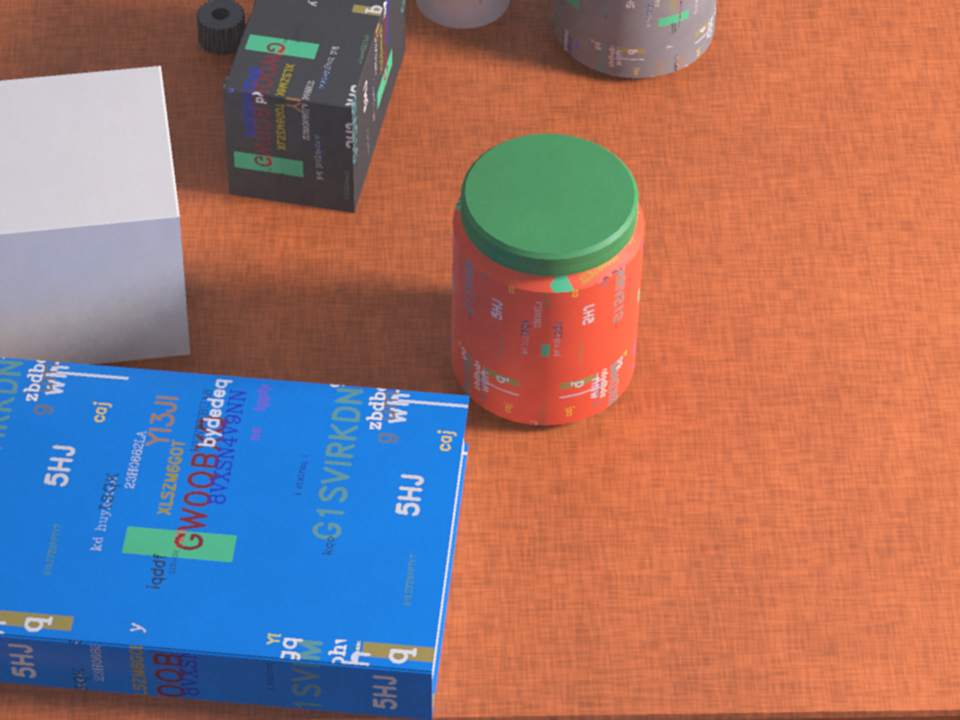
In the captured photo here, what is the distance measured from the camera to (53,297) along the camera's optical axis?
1.56 metres

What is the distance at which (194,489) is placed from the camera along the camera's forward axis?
1503 mm

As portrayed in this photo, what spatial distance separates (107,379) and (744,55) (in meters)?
0.41

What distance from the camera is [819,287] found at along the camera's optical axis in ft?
5.38

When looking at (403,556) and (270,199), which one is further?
(270,199)

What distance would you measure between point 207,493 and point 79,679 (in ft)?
0.34

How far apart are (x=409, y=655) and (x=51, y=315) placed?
262mm

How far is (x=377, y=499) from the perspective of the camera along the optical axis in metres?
1.50

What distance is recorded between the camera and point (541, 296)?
1504 mm

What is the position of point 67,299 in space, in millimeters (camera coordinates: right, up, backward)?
(-195, 29, -1564)

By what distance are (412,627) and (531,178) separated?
0.721 feet

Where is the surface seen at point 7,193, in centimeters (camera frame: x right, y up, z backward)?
(-22.0, 7.8, -154.2)

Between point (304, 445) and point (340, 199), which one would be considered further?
point (340, 199)

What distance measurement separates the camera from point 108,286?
1.56 metres

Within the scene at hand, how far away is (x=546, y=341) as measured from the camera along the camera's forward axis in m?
1.53

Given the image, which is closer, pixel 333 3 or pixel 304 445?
pixel 304 445

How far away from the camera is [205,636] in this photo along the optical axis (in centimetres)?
144.7
